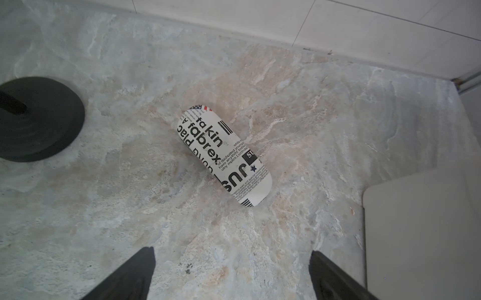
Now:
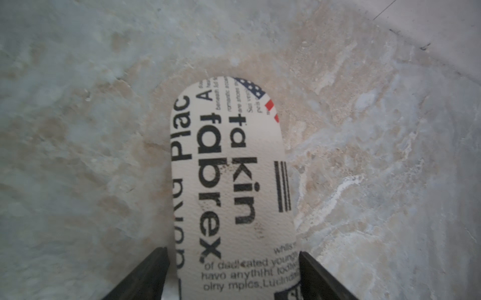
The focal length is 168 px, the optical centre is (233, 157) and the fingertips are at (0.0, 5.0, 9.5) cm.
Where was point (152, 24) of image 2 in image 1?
[180, 71]
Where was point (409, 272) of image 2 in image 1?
[322, 164]
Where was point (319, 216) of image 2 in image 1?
[261, 136]
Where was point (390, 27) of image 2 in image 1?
[303, 47]
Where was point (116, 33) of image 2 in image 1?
[168, 76]
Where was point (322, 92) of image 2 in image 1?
[257, 84]
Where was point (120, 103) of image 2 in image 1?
[172, 98]
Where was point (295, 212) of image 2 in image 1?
[248, 134]
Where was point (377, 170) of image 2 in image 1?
[294, 115]
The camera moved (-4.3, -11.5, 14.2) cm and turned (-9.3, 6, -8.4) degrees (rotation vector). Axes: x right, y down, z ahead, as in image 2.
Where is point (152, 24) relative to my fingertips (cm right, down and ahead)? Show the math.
In image 1: (180, 71)
Lens distortion: small, but non-square pixels can throw off triangulation
Depth: about 10.8 cm
Right of the camera: about -5.2 cm
Down from the camera: about -8.0 cm
From the fingertips = (right, down, depth) - fingertips = (-5.2, -8.0, 10.8) - (0.0, 5.0, 9.5) = (-5.2, -13.0, 1.3) cm
Between the fingers? no
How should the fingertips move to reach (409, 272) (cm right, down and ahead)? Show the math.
In image 1: (322, 164)
Lens distortion: small
Corrected for the turn = (322, 164) rotated by (9.3, -6, 8.4) degrees = (301, 148)
Shift in y = 148 - 272 = -124 px
Pixels from centre = 148 - 157 = -9 px
Depth = (focal length * move down - pixels from centre * move ahead) / shift = (168 * (-11.5) - (-9) * 14.2) / (-124) = (-1932 - (-127.8)) / (-124) = -1804.2 / (-124) = 14.6 cm
Right of the camera: about 15.4 cm
Down from the camera: about 9.5 cm
From the fingertips = (right, down, depth) - fingertips = (15.4, 9.5, 14.6) - (0.0, 5.0, 9.5) = (15.4, 4.5, 5.1) cm
Between the fingers? no
